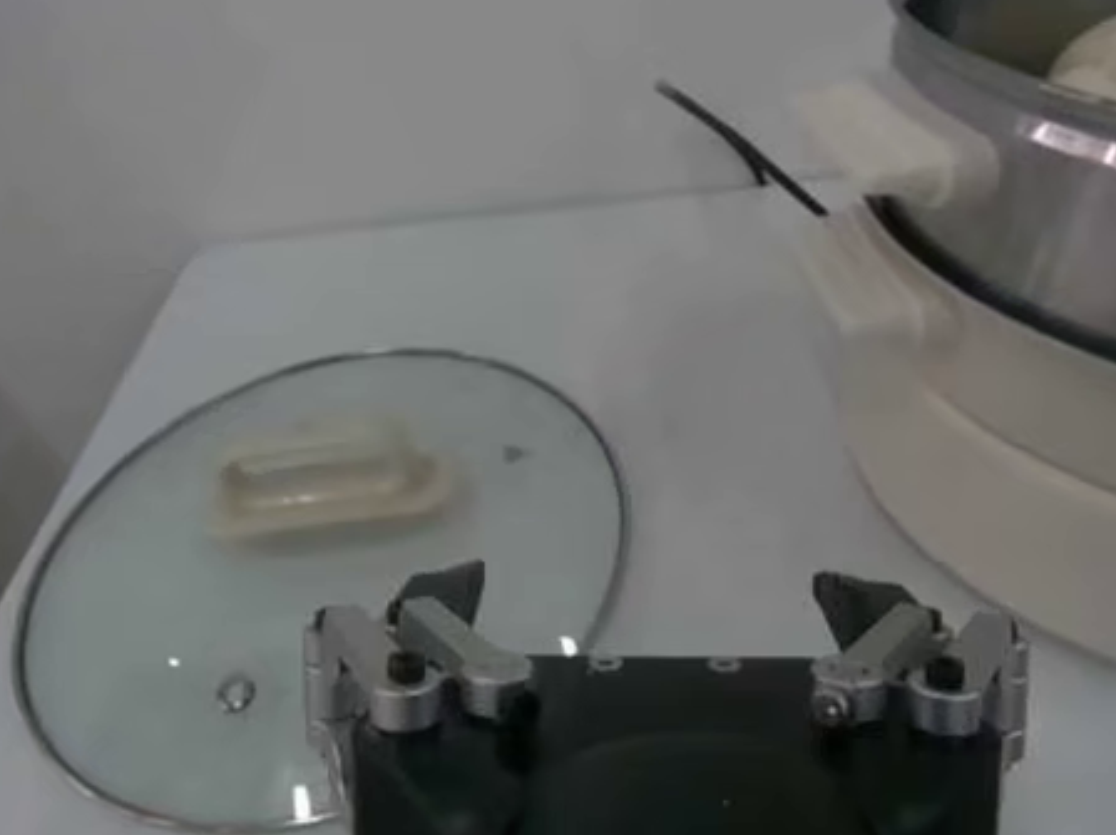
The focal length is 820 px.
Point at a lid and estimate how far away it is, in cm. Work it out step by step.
Location: (386, 465)
Edge pixels: (51, 751), (573, 406)
Size in the image = √((573 - 51)² + (751 - 406)²) = 626 px
Actual size ≈ 28.5 cm
Distance from the camera = focal length × actual size / size in the image = 820 × 28.5 / 626 = 37.3 cm
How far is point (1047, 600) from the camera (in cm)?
33.9
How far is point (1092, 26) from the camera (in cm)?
38.7
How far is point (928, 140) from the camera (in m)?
0.278
